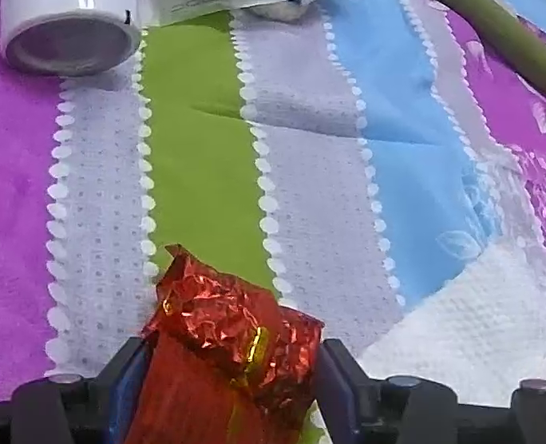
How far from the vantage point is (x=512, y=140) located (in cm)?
35.5

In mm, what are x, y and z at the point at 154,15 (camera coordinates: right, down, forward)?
(-62, -110, 300)

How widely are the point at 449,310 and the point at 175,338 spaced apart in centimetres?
13.0

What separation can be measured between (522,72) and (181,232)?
339mm

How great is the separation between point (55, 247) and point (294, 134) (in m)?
0.128

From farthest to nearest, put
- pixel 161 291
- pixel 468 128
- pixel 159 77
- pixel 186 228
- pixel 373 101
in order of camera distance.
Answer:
1. pixel 468 128
2. pixel 373 101
3. pixel 159 77
4. pixel 186 228
5. pixel 161 291

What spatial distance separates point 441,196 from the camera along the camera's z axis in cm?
27.2

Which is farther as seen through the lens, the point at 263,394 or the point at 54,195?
the point at 54,195

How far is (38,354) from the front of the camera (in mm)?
153

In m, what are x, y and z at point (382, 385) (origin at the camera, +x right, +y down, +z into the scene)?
(0.021, 0.031, 0.108)

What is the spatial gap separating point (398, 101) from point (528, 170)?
9.5cm

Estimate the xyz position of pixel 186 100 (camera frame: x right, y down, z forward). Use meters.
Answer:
(-0.038, -0.054, 0.259)

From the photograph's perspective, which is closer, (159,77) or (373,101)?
(159,77)

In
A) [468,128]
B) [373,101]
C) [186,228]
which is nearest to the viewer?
[186,228]

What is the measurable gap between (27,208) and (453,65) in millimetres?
297

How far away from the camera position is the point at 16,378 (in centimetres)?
14.6

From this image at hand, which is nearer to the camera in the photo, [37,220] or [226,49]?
[37,220]

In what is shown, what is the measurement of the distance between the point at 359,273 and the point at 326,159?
0.195ft

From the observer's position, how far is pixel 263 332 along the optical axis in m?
0.153

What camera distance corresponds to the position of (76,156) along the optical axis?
211mm

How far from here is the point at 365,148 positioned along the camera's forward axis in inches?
11.04

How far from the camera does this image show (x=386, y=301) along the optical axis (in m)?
0.233

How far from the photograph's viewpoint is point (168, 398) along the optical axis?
0.435 feet
